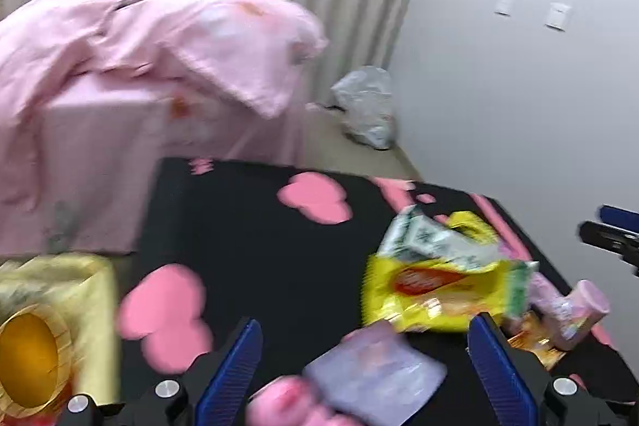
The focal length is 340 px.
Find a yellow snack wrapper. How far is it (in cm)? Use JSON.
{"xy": [433, 293], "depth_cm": 27.7}
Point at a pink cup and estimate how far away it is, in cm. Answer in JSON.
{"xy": [580, 309], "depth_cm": 29.1}
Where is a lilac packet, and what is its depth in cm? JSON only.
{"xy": [378, 375], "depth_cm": 22.2}
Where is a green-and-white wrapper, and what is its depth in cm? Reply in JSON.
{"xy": [433, 238], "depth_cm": 30.2}
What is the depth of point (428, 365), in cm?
23.8
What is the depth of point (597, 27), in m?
0.620
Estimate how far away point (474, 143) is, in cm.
121.4
